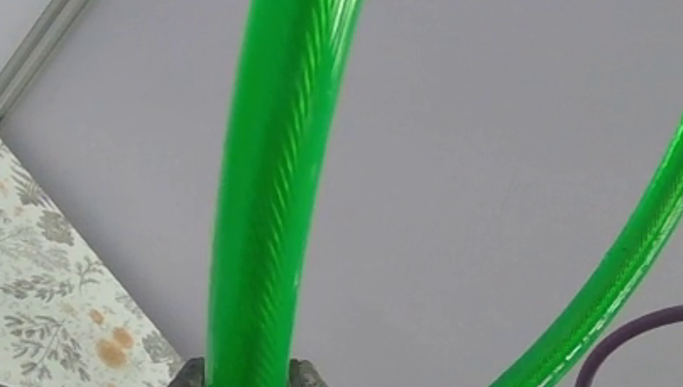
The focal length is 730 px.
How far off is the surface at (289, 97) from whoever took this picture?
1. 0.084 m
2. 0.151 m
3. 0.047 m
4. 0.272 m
1. 0.084 m
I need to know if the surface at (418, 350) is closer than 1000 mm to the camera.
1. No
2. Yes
2. Yes
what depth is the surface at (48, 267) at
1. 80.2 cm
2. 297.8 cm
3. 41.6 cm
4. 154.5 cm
1. 80.2 cm
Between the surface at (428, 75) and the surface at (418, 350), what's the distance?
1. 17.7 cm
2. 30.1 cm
2. 30.1 cm
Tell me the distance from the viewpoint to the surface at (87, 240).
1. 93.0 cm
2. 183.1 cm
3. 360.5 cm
1. 93.0 cm
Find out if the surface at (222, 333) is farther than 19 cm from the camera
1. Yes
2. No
2. No
